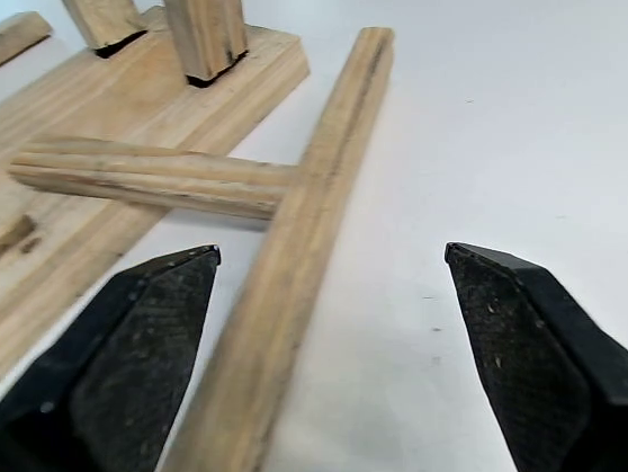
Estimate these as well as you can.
Judge whether the spot at (311, 183) lies more than 0.2 m away from the camera. Return a boolean. -> False
I'd like the distance from the camera to the spot at (357, 134). -> 0.16 m.
Which one is more distant from the lens: the spot at (175, 383) or the spot at (149, 131)? -> The spot at (149, 131).
Tell me if the spot at (96, 242) is farther away than the spot at (32, 132). Return a boolean. -> False
Roughly how far is the spot at (80, 189) from the spot at (175, 383) in the actual scene? -> 0.13 m.
Report the depth value at the spot at (80, 189). -> 0.17 m.
Please give distance of the spot at (32, 132) from the spot at (311, 183). -> 0.18 m.
How far is it from the spot at (357, 134) over to the spot at (149, 131)? -> 0.12 m.
